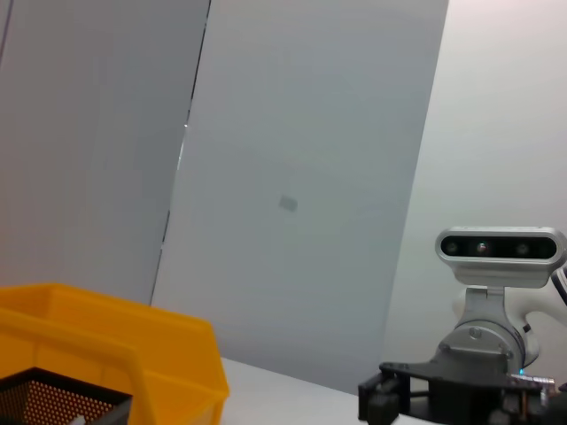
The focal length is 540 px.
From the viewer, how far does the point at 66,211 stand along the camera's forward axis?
26.40 inches

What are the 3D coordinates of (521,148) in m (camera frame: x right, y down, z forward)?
(1.002, -0.275, 2.243)

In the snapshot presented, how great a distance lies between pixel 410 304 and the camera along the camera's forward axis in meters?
2.41

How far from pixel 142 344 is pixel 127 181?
0.33 metres

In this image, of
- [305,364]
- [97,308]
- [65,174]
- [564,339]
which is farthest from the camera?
[564,339]

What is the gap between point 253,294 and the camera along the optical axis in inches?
35.94

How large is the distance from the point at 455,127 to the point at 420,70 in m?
1.47

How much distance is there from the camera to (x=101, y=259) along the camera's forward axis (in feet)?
2.50

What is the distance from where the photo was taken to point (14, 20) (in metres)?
0.55

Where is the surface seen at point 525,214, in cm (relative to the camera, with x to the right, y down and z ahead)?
(102.1, -0.1, 224.4)

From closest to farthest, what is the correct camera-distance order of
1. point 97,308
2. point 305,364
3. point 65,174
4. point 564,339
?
point 97,308
point 65,174
point 305,364
point 564,339

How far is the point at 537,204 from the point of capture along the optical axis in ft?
7.34

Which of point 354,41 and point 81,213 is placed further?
point 354,41

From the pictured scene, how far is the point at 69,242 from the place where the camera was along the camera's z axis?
686mm

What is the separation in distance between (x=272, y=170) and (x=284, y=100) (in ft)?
0.40

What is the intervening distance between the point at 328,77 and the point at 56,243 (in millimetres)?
519

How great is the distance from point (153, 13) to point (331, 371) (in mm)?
625

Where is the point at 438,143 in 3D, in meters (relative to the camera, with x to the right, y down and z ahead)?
(0.685, -0.303, 2.307)

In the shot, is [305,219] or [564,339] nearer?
[305,219]

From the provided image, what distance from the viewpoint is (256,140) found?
928 mm

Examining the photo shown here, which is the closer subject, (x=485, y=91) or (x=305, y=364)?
(x=305, y=364)

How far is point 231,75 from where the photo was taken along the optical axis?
0.94 meters

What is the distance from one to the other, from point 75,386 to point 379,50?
0.76 m
